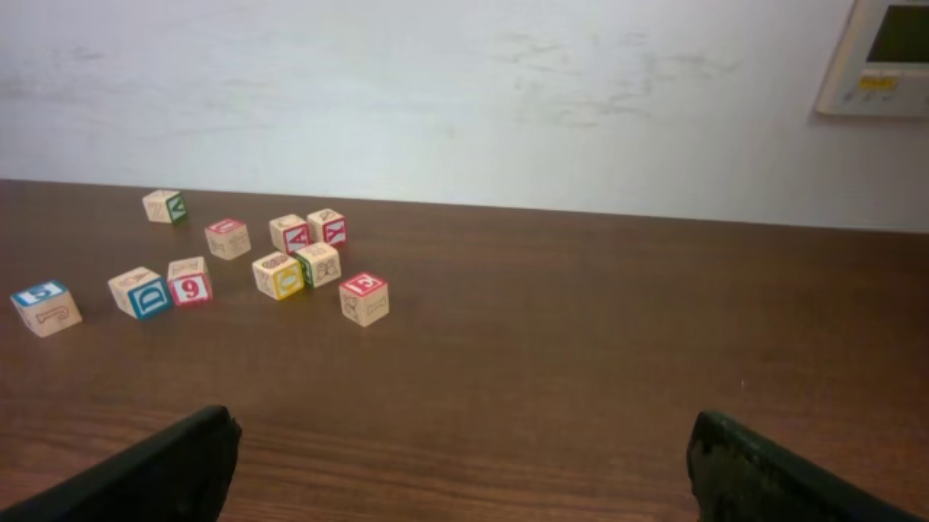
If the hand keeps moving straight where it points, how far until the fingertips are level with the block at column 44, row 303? 0.248 meters.
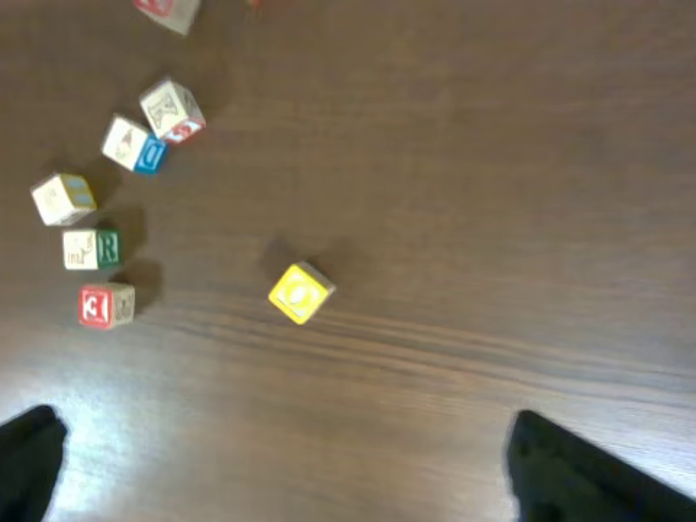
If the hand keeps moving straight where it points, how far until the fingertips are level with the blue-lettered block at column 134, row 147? 0.273 meters.
